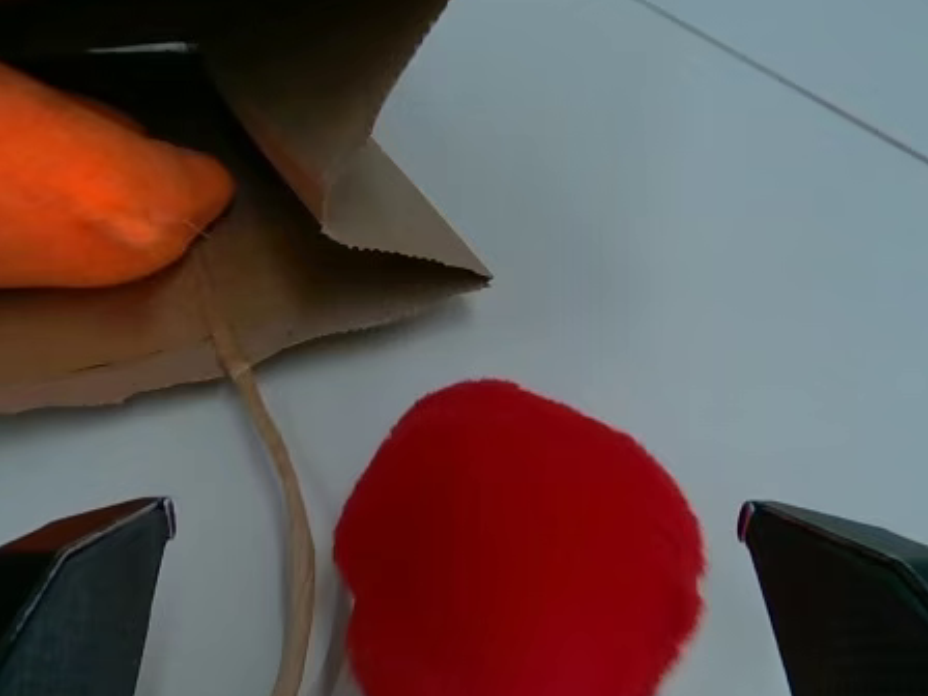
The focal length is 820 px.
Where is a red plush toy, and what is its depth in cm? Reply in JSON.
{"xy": [525, 576], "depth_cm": 10.9}
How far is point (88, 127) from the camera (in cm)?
16.6
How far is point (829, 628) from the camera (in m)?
0.08
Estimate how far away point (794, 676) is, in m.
0.09
